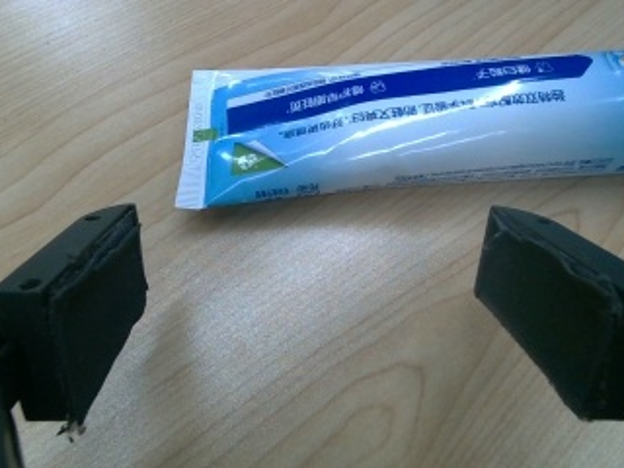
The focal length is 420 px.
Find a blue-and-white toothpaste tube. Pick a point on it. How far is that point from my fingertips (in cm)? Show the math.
Where the fingertips would meet: pixel (322, 241), depth ≈ 11.2 cm
Blue-and-white toothpaste tube: pixel (301, 131), depth ≈ 12.8 cm
Ahead = object depth - fingertip depth = 12.8 - 11.2 = 1.6 cm
Right of the fingertips ≈ -0.5 cm
Down from the fingertips ≈ -3.3 cm
Straight-line distance = √(ahead² + right² + down²) = √(1.6² + (-0.5)² + (-3.3)²) = 3.7 cm
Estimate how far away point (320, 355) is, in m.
0.116
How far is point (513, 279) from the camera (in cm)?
8.7
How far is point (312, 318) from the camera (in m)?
0.120
